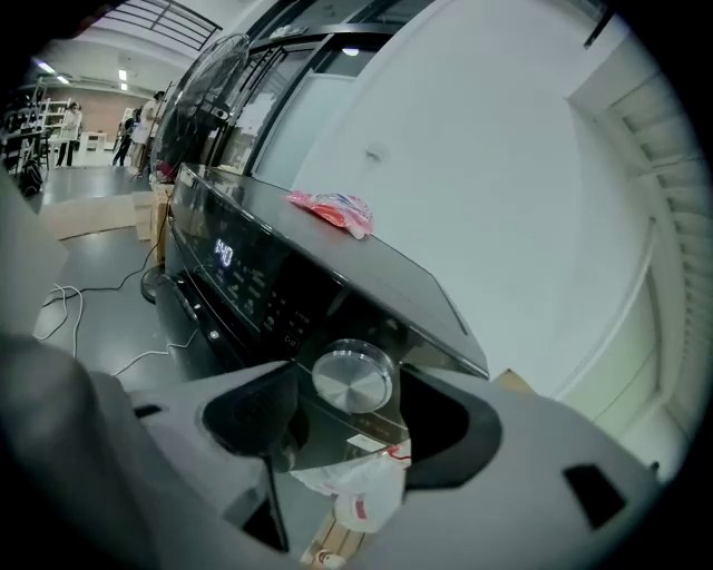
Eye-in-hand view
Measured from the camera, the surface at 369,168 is 77.6 centimetres away.
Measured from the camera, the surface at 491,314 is 70.5 centimetres away.
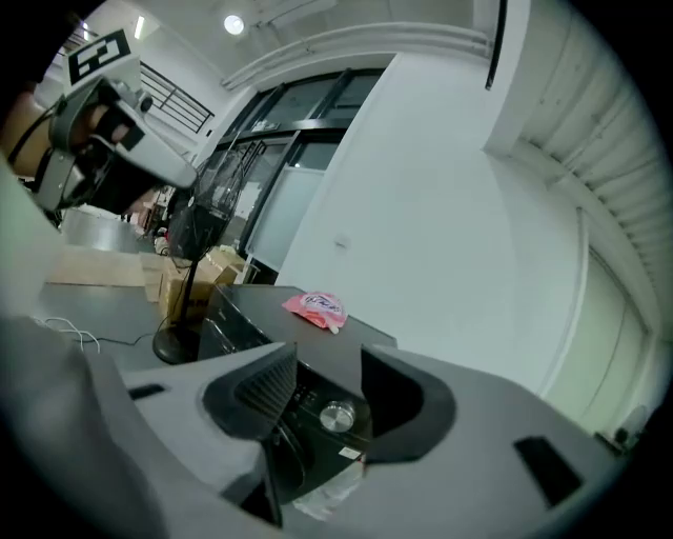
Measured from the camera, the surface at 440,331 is 81.1 centimetres away.
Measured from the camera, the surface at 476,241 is 77.9 centimetres away.
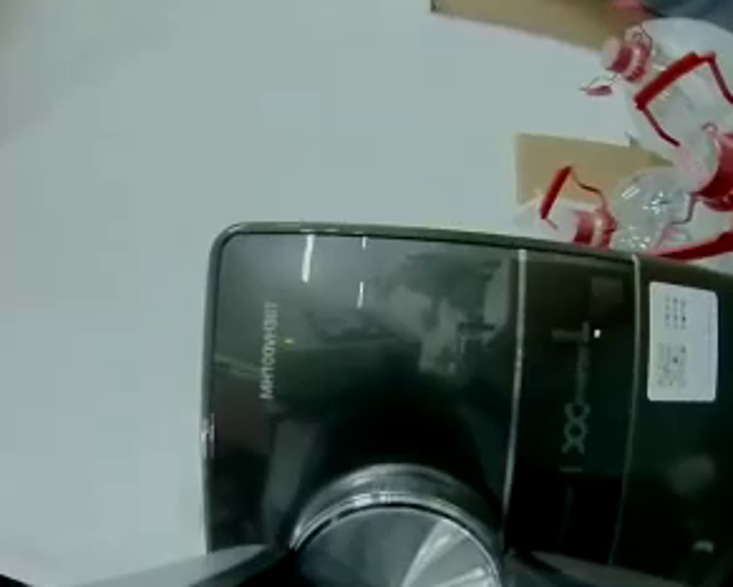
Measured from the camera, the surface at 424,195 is 88.2 centimetres away.
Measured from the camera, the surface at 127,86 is 90.7 centimetres away.
